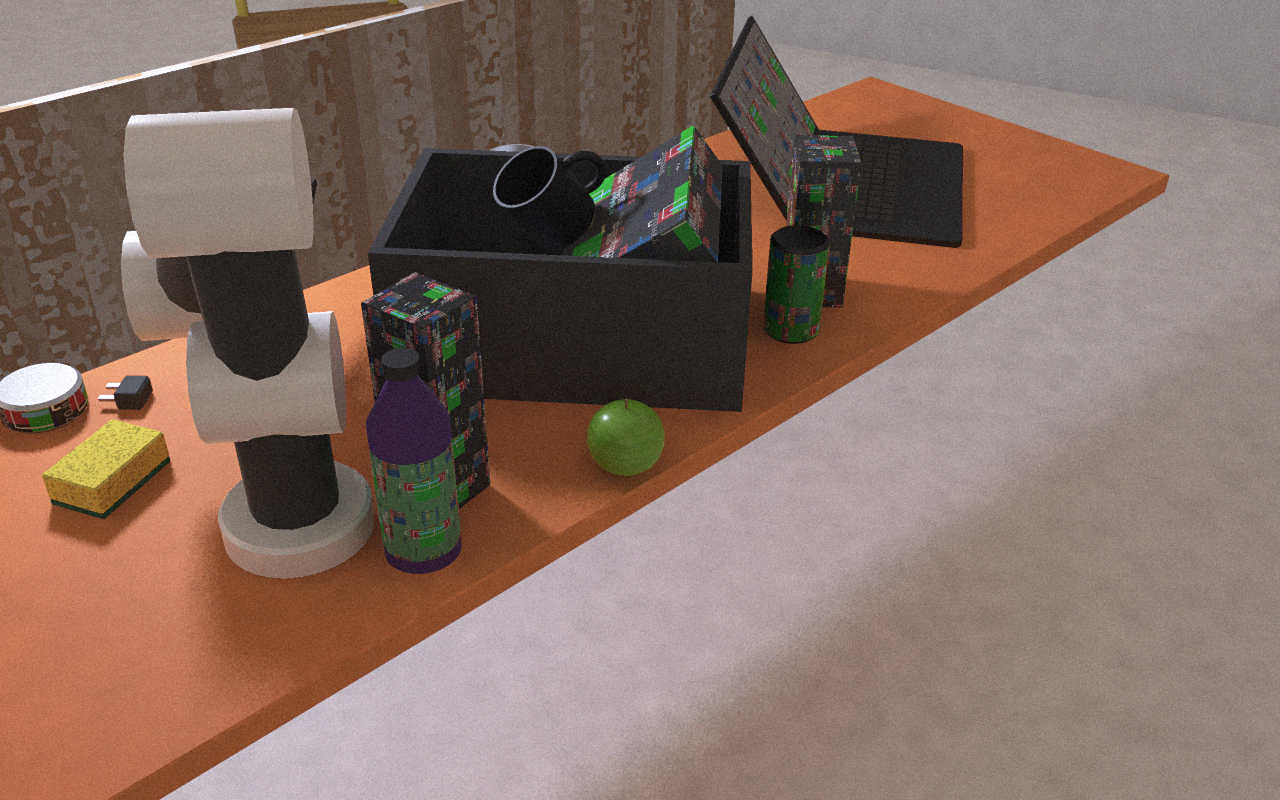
Input: Please identify which of the mug at (x=557, y=200) and the bottle at (x=413, y=469) is nearest the camera.
Output: bottle
Input: The laptop at (x=893, y=168): how much farther than the can at (x=42, y=398)? [feet] Number only.
Output: 1.8
Input: Check whether the distance from the camera to the spot at pixel (x=502, y=161) is below 2 feet. Yes or no?
Output: No
